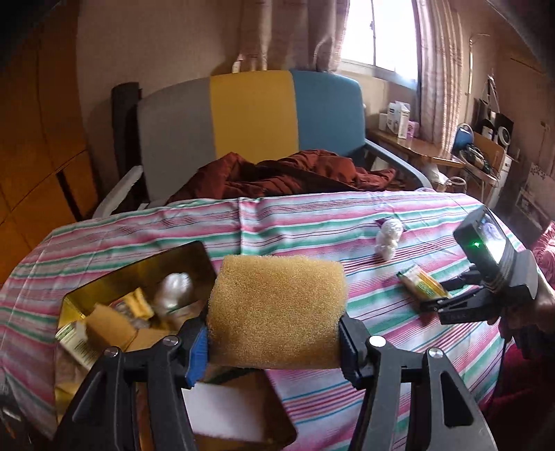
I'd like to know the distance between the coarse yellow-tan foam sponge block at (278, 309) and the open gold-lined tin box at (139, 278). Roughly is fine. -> Around 11 in.
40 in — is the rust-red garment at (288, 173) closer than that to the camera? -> Yes.
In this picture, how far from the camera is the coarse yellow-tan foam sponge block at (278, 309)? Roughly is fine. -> Around 4 in.
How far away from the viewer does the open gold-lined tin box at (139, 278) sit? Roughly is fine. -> Around 11 in.
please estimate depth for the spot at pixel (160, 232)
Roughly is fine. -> Around 16 in.
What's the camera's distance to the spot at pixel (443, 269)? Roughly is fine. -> Around 12 in.
